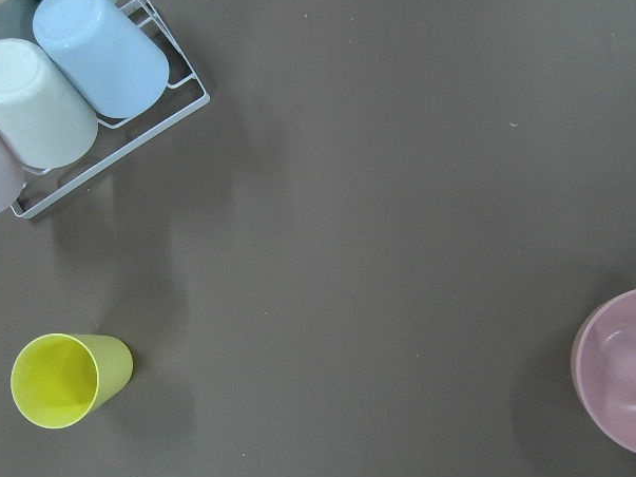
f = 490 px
The distance between the camera and the spot at column 456, row 150 comes out to 462 mm.
The spot at column 575, row 145 lies at a distance from the spot at column 392, row 176 of about 171 mm.
The camera is separated from the spot at column 116, row 256 by 480 mm.
